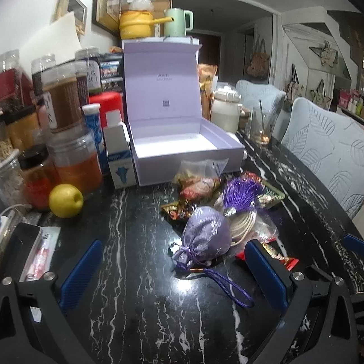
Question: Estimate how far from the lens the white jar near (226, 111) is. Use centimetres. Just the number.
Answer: 47.7

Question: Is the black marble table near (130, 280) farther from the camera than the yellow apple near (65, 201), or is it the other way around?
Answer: yellow apple

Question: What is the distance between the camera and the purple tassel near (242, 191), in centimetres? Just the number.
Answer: 23.7

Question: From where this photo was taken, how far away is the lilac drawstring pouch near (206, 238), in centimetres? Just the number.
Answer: 17.9

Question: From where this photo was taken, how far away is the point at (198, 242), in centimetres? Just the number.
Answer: 18.1

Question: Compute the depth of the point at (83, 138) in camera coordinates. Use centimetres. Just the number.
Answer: 22.8

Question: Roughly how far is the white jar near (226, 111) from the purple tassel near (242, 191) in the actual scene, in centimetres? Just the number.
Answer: 33.5

